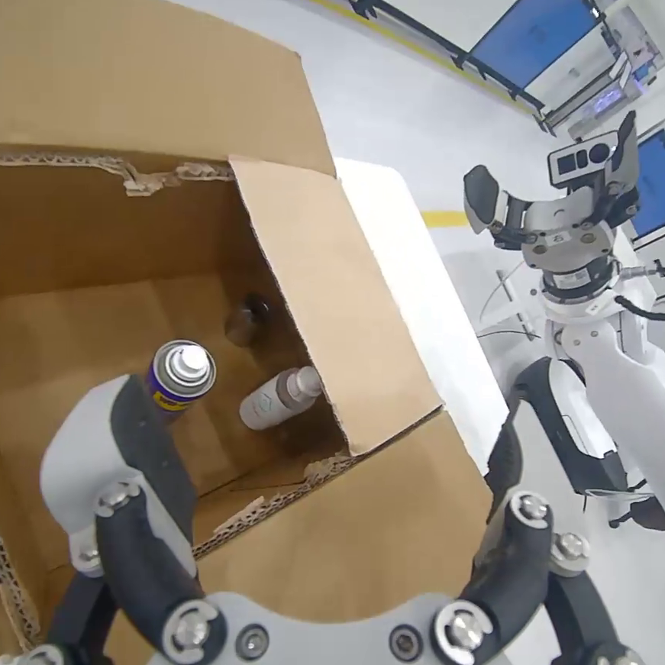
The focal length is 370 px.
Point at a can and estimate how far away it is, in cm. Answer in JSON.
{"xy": [180, 375], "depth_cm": 25.3}
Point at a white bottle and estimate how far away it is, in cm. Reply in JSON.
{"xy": [274, 400], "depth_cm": 31.3}
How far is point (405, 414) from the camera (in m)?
0.289
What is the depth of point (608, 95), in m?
4.175
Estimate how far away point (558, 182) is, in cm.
36.0
